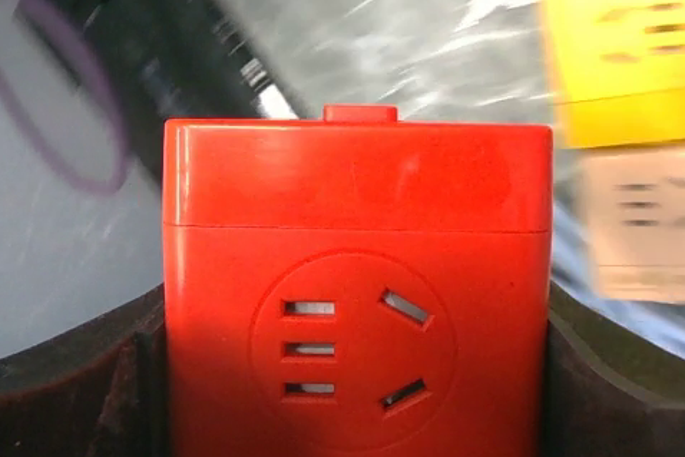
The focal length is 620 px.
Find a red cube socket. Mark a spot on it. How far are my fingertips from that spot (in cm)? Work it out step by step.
Where the fingertips would meet: at (368, 258), depth ≈ 14.9 cm
Red cube socket: at (357, 222), depth ≈ 9.0 cm
Ahead = object depth - fingertip depth = 9.0 - 14.9 = -5.9 cm
Right of the fingertips ≈ 0.1 cm
Down from the fingertips ≈ -1.3 cm
Straight-line distance = √(ahead² + right² + down²) = √((-5.9)² + 0.1² + (-1.3)²) = 6.0 cm
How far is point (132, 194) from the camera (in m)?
0.409
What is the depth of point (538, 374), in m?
0.093
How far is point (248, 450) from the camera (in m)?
0.093
